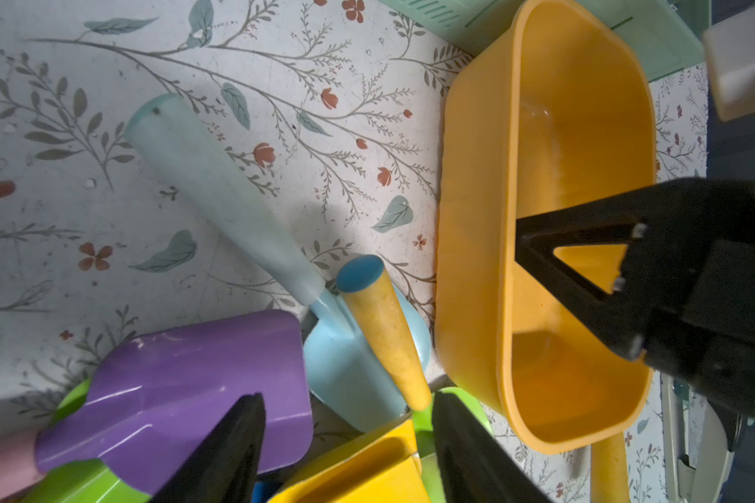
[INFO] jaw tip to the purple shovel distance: 0.074 metres
